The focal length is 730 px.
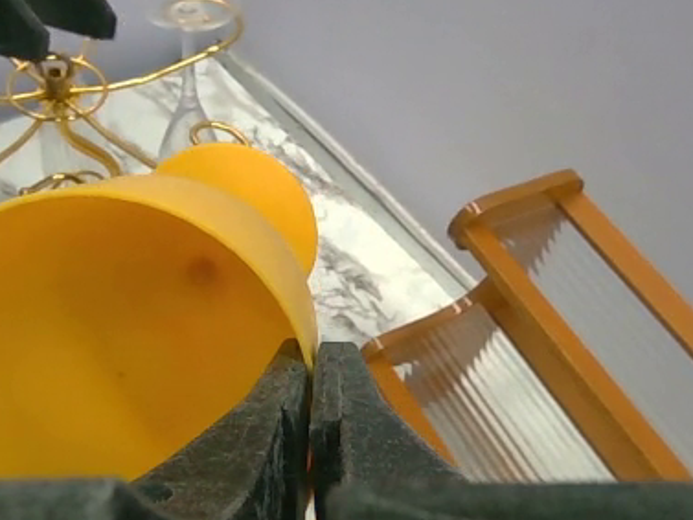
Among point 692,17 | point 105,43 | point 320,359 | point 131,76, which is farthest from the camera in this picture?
point 131,76

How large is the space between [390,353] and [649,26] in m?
0.319

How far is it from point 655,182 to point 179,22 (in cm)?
40.1

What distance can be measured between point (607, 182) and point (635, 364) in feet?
0.760

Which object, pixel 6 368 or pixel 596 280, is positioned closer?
pixel 6 368

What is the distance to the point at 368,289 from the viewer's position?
0.787 meters

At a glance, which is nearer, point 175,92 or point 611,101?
point 611,101

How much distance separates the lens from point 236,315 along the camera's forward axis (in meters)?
0.187

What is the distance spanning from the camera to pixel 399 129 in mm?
826

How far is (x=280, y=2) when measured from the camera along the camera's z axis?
2.945 ft

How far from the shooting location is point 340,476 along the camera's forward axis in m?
0.079

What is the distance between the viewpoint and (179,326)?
7.35 inches

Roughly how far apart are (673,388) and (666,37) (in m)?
0.271

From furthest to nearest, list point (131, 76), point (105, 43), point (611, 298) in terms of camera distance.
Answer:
point (131, 76), point (105, 43), point (611, 298)

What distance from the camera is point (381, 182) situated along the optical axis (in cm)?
88.9

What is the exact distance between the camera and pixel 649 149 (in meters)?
0.593

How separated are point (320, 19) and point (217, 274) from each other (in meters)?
0.723

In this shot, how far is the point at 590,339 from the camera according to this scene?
465 mm

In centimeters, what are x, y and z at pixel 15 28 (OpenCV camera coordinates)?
(-12.4, -8.7, 27.1)

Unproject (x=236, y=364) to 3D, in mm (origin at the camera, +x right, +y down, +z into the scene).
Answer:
(-29, 27, 188)

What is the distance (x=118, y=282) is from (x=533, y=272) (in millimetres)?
338

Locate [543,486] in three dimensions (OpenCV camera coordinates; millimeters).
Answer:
(9, 11, 35)
